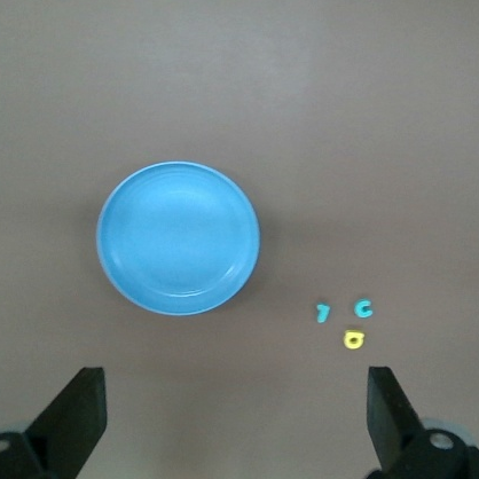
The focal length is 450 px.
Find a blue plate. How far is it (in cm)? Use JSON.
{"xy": [177, 227], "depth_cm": 56.9}
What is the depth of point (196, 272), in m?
0.581
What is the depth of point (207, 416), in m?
0.628
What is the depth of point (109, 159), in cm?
54.9
